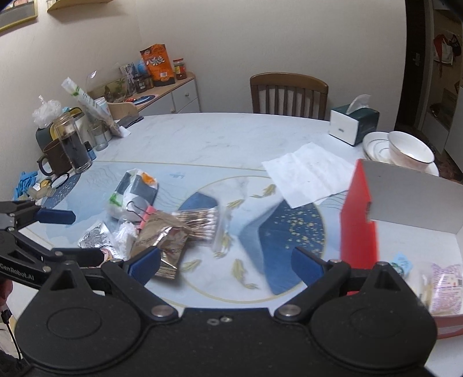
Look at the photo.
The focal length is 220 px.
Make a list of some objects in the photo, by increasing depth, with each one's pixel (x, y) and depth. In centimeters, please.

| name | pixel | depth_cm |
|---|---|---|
| brown foil packet | [161, 230] | 27.1 |
| white plate | [375, 144] | 39.2 |
| white paper sheet | [311, 173] | 40.3 |
| glass bottle | [65, 126] | 43.8 |
| tissue box | [351, 128] | 45.1 |
| brown mug | [60, 163] | 52.4 |
| wooden chair | [118, 111] | 79.5 |
| orange snack bag | [155, 57] | 98.0 |
| wooden chair | [296, 83] | 103.0 |

